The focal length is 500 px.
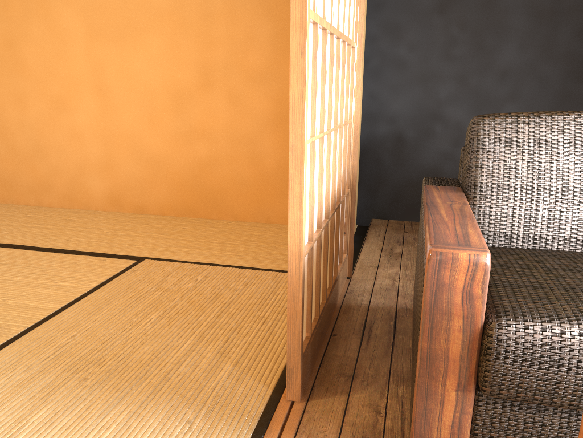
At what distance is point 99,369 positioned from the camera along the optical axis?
1.54 metres

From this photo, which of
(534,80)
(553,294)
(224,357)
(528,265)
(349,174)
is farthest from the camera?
(534,80)

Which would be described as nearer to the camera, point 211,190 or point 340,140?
point 340,140

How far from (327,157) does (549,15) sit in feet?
6.65

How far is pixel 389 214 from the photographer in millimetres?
3323

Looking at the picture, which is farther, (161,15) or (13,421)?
(161,15)

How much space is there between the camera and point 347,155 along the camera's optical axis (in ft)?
7.02

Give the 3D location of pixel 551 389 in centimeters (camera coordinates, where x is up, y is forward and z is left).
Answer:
(-31, 98, -51)

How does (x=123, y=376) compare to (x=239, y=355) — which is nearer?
(x=123, y=376)

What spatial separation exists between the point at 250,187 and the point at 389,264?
110cm

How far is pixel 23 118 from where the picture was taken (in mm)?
3438

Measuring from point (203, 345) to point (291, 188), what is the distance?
732 millimetres

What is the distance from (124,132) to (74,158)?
433 millimetres

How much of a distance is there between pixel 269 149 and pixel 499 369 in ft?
7.50

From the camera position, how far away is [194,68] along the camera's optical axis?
3064 millimetres

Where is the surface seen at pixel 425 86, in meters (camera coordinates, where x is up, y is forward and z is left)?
(0.87, 3.07, -0.81)

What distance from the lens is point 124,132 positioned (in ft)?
10.8

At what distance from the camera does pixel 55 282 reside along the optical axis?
7.24 feet

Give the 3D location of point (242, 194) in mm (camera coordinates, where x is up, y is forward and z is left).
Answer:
(218, 3205, 309)

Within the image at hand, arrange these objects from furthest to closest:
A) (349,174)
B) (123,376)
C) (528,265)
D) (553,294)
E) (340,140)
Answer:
(349,174) → (340,140) → (123,376) → (528,265) → (553,294)

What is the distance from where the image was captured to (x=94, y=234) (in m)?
2.93

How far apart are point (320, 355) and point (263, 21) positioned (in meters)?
2.05

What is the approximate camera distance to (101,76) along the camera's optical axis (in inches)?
127
